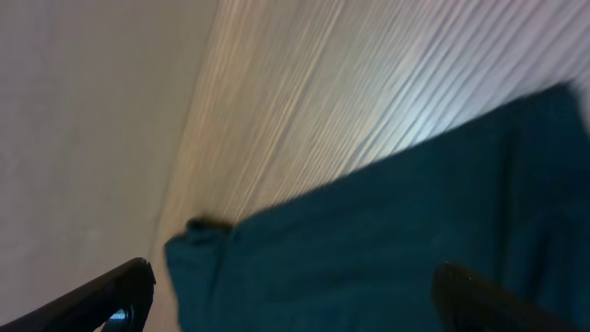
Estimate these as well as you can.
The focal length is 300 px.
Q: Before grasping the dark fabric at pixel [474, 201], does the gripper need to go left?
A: no
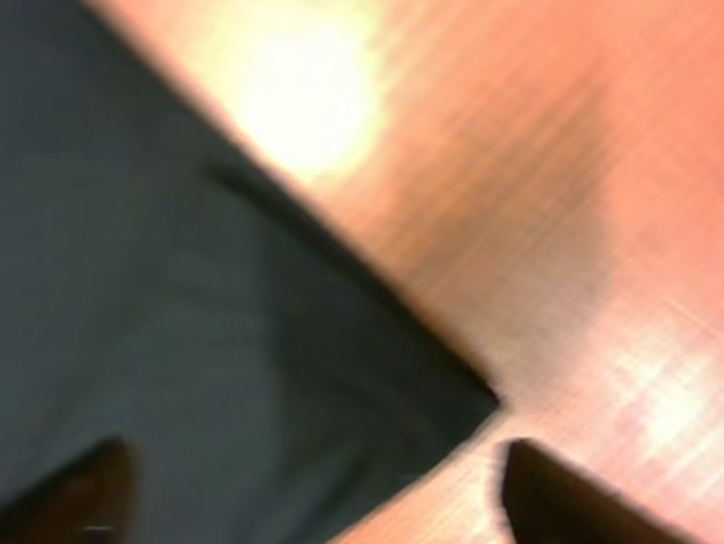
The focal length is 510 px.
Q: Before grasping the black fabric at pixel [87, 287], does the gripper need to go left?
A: yes
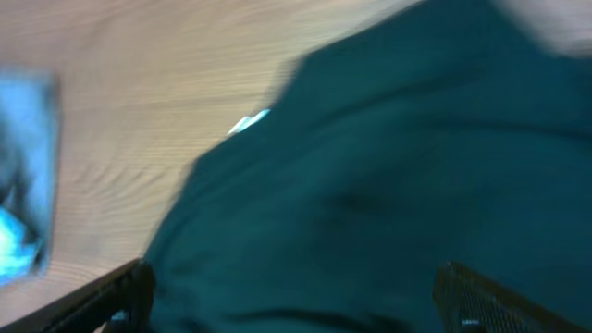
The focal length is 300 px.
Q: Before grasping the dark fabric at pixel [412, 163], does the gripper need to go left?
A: no
